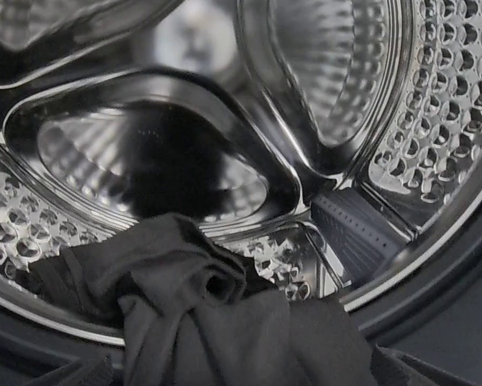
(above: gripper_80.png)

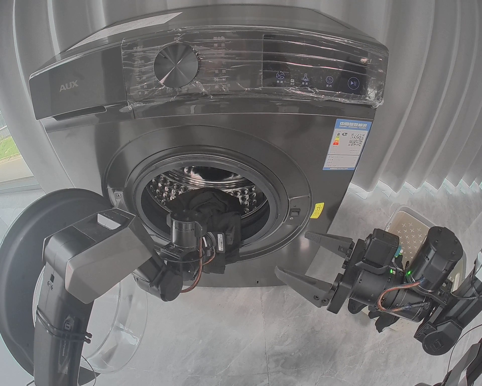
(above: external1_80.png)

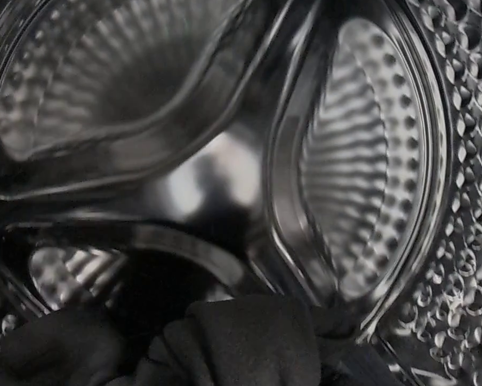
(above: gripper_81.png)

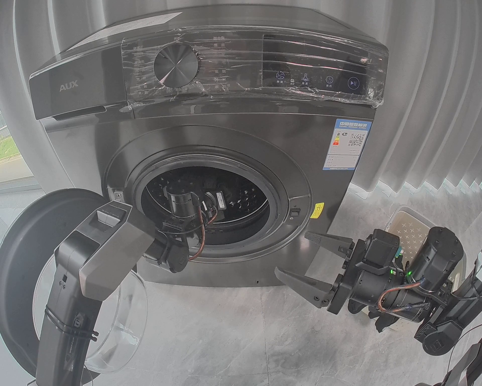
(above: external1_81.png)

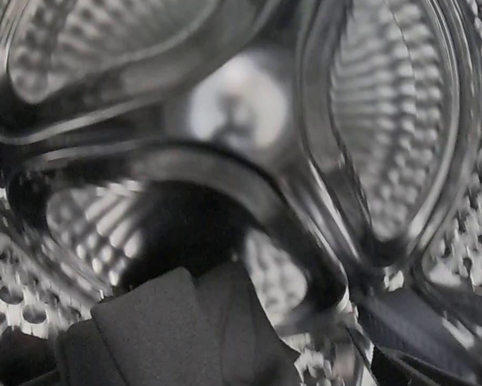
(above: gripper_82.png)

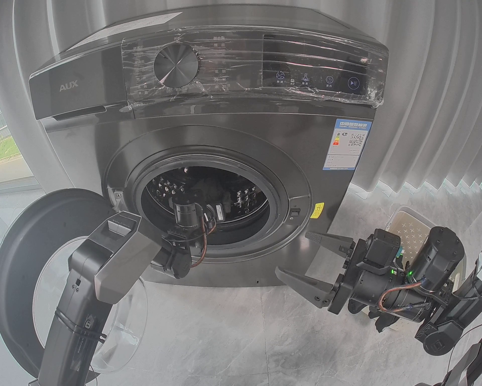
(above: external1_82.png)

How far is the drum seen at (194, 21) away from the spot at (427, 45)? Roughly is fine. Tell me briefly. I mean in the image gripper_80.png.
10 inches or so.
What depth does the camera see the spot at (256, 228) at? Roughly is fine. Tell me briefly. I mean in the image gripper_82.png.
Roughly 10 inches from the viewpoint.
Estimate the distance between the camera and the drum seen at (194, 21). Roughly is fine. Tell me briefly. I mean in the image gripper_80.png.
It's roughly 9 inches from the lens.
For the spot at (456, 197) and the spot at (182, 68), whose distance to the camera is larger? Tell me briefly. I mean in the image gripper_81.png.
The spot at (456, 197) is further.
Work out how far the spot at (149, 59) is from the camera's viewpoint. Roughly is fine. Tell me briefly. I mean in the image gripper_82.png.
Approximately 8 inches.
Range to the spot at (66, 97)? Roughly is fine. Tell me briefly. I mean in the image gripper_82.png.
I'd estimate 8 inches.
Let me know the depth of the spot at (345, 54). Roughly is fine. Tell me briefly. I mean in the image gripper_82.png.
I'd estimate 9 inches.
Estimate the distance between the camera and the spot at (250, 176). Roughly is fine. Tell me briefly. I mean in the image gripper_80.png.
The spot at (250, 176) sits about 14 inches away.
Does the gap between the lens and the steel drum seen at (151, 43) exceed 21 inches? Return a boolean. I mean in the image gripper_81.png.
false
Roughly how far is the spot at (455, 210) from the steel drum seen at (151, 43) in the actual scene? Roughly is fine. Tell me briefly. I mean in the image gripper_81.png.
About 13 inches.
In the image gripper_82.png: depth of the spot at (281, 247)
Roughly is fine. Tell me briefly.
11 inches from the camera.
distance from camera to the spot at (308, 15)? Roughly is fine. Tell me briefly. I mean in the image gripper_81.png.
About 9 inches.
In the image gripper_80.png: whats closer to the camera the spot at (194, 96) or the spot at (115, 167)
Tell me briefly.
The spot at (194, 96) sits closer.
